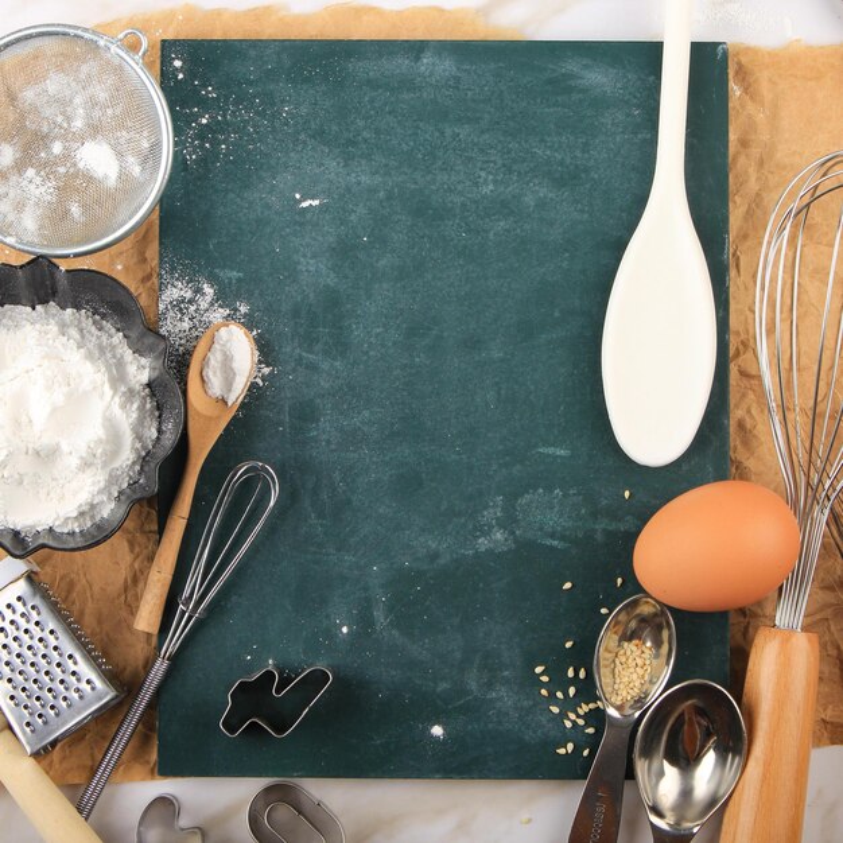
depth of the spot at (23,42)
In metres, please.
Approximately 0.458 m
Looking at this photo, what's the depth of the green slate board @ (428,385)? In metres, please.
Approximately 0.470 m
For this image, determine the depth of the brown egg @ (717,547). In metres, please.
Approximately 0.425 m
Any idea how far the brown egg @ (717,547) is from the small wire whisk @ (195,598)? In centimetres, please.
Approximately 18.1 cm
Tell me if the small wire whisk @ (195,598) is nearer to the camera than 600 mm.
Yes
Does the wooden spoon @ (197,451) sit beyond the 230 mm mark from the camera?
Yes
